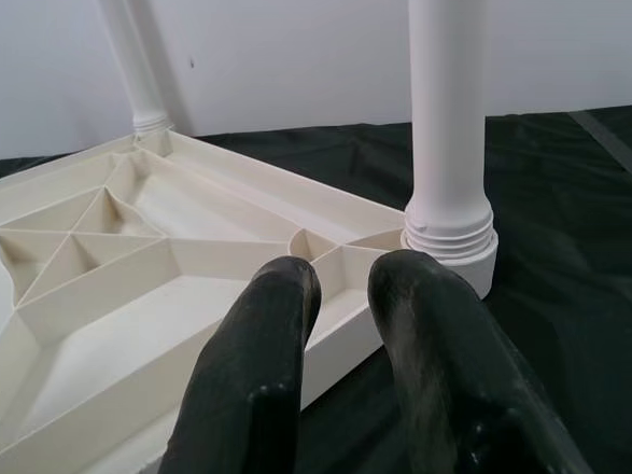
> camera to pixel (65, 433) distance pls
17.4 cm.
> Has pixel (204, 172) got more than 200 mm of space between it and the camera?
Yes.
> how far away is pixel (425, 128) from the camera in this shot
22.4 cm.
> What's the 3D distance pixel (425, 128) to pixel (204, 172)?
30.6 cm.
